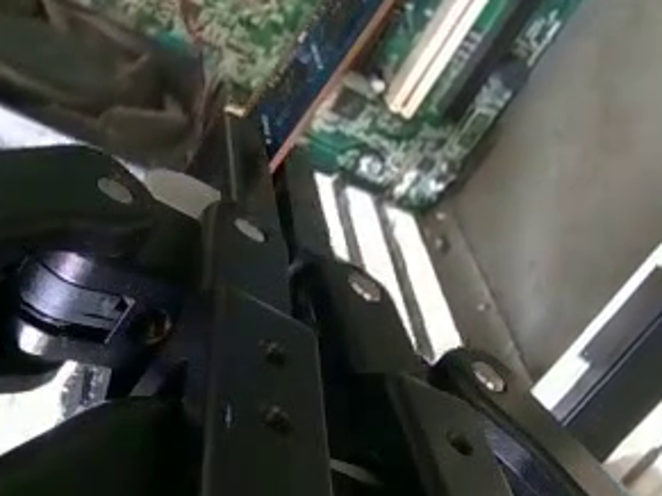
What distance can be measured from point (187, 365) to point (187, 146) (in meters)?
0.145

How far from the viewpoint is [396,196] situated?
380mm

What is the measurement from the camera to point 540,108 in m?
0.347

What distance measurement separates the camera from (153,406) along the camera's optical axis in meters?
0.088

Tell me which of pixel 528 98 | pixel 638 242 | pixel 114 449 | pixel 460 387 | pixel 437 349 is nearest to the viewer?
pixel 114 449

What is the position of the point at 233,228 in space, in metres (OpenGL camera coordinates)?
(-0.013, 0.003, -0.119)

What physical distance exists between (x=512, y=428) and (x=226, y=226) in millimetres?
43

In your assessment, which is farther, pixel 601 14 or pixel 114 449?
pixel 601 14

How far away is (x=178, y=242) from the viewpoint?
0.382ft

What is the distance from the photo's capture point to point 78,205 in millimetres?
101

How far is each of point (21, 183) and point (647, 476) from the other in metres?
0.467

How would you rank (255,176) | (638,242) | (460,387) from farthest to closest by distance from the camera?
1. (638,242)
2. (255,176)
3. (460,387)

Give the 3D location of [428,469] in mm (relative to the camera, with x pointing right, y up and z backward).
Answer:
(9, -21, -87)

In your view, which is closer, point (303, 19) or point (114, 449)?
point (114, 449)

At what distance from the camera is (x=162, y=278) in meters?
0.109

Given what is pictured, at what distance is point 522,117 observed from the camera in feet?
1.168

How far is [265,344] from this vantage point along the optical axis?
3.65 inches

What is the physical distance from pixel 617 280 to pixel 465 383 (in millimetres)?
173

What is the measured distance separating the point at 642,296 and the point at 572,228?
7.7cm

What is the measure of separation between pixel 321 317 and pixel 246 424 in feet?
0.133

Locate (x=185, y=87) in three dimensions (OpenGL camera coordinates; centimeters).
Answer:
(-4.4, 4.8, -26.6)

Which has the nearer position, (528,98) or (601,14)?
(601,14)

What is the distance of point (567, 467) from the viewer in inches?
4.17
